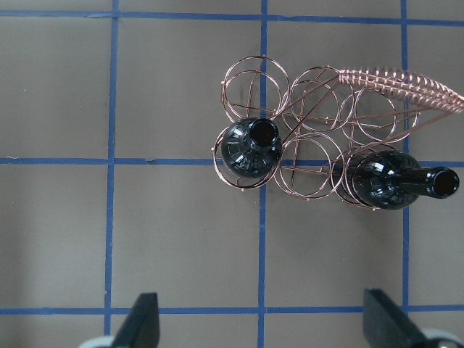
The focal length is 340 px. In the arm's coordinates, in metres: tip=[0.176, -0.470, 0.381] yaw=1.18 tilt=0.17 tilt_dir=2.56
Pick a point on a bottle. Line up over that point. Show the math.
Bottle: pixel (251, 143)
Spot straight below the gripper: (234, 227)
Error right in the image ~ 0.010 m
Error up in the image ~ 0.095 m
Image right, in the arm's axes = (cos(yaw), sin(yaw)) = (cos(1.18), sin(1.18)) = (0.381, 0.925)
Image up, in the arm's axes = (-sin(yaw), cos(yaw)) = (-0.925, 0.381)
Move = error right * image right + error up * image up = 0.010 * (0.381, 0.925) + 0.095 * (-0.925, 0.381) = (-0.084, 0.045) m
New position = tip + move = (0.176, -0.470) + (-0.084, 0.045) = (0.092, -0.425) m
Distance to move = sqrt((-0.084)**2 + 0.045**2) = 0.095 m
Lined up already (within 0.02 m)? 0.095 >= 0.02, so no
